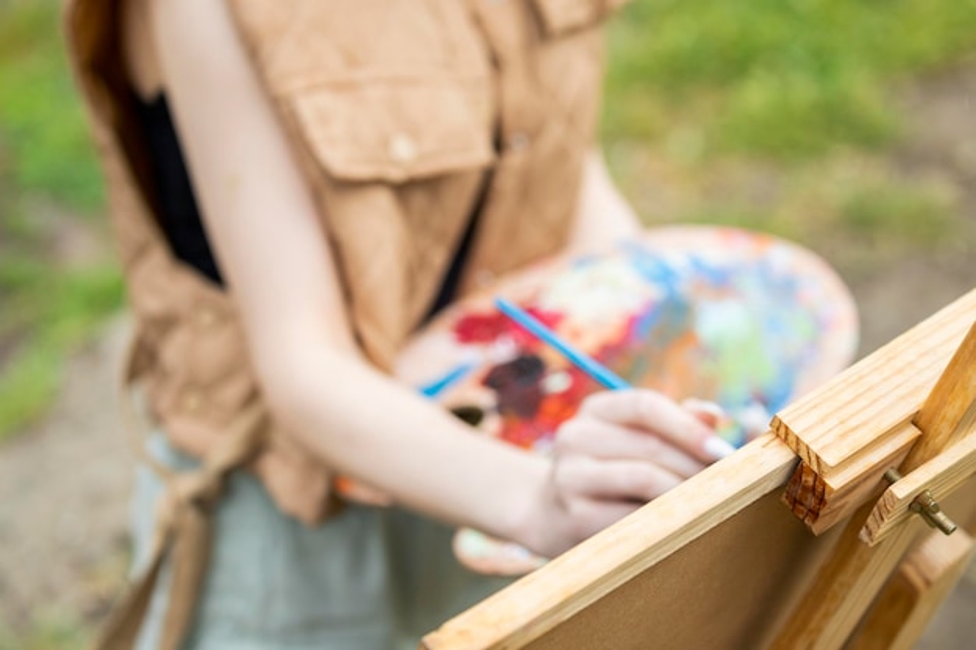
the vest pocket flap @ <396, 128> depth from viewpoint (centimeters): 113
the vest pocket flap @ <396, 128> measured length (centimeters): 12
